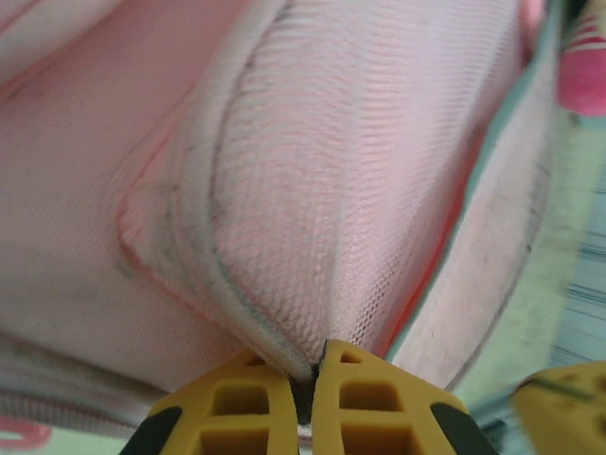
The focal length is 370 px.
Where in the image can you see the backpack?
(330, 190)

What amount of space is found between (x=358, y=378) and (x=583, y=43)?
450 millimetres

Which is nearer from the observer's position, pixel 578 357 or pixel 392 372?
pixel 392 372

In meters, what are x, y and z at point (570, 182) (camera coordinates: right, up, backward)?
(0.379, 0.063, -0.514)

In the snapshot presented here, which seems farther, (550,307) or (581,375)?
(550,307)

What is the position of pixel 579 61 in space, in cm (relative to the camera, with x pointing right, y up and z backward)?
(27.8, 16.5, -36.5)

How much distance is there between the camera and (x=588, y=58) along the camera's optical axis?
0.36 meters

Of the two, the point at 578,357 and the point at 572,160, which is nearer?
the point at 572,160

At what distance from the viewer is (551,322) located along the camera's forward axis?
60.0cm

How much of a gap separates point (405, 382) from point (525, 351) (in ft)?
1.93

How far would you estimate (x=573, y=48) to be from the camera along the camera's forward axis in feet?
1.22

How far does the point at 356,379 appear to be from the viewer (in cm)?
7.1

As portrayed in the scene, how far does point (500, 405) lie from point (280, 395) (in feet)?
1.91

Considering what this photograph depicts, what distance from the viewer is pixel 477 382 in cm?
45.0

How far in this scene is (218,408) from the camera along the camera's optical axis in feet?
0.22

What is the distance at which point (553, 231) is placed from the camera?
0.51 metres

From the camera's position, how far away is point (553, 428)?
0.411ft

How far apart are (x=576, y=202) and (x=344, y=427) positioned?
64.3cm
